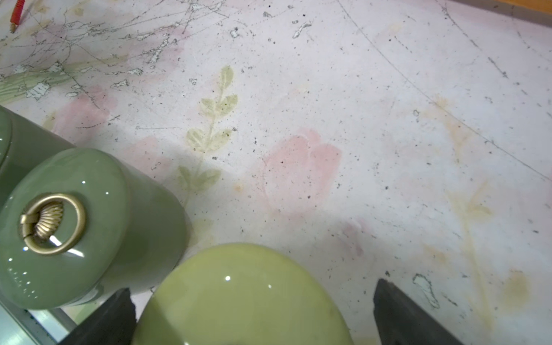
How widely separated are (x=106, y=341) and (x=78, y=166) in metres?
0.08

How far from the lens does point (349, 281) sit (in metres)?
0.17

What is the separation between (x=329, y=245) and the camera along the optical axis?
17.5 centimetres

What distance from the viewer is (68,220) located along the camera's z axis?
104 mm

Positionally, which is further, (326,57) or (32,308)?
(326,57)

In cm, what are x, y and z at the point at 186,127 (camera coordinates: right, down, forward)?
(-8.1, -3.8, 21.5)

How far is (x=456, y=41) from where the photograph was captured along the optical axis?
215 mm

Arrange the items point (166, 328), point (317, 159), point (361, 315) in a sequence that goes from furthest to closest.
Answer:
point (317, 159) > point (361, 315) > point (166, 328)

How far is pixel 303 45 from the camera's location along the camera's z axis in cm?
23.0

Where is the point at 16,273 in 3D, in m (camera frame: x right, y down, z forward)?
(-0.118, 0.043, 0.105)

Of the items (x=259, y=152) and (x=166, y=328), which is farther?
(x=259, y=152)

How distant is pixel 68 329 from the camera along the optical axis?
17.1 cm

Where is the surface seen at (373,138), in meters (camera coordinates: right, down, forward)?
(0.073, -0.025, 0.196)

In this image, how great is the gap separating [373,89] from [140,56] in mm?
233

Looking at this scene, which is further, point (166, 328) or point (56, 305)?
point (56, 305)

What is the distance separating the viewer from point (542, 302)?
0.516ft

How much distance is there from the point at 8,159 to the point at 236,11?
227 millimetres

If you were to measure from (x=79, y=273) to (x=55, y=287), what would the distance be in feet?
0.04

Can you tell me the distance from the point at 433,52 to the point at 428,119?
0.06m

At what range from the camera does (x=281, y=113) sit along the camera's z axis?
210 millimetres

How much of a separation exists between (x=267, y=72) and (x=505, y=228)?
19.8cm

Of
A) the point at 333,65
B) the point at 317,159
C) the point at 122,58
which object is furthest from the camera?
the point at 122,58

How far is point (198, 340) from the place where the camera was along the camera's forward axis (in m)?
0.07
